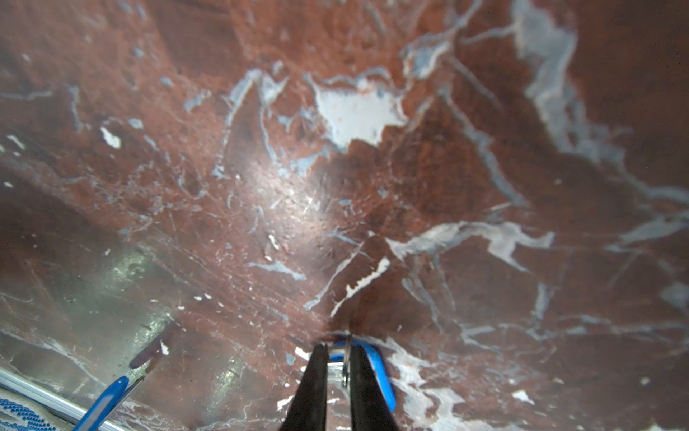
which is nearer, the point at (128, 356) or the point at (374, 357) point at (374, 357)
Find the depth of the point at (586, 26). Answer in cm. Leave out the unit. 4.5
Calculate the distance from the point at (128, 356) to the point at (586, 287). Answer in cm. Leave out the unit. 22.7
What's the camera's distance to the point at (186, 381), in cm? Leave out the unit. 15.1
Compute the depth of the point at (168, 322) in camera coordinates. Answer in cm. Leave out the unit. 12.3
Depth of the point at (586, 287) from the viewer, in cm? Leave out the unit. 6.9
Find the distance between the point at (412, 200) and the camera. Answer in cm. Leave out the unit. 6.7
